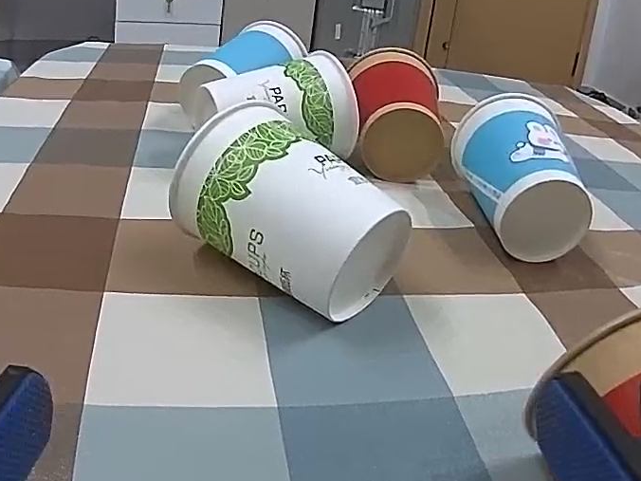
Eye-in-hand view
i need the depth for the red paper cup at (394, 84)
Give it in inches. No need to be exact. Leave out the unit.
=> 18
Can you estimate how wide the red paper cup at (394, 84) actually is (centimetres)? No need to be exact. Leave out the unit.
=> 6
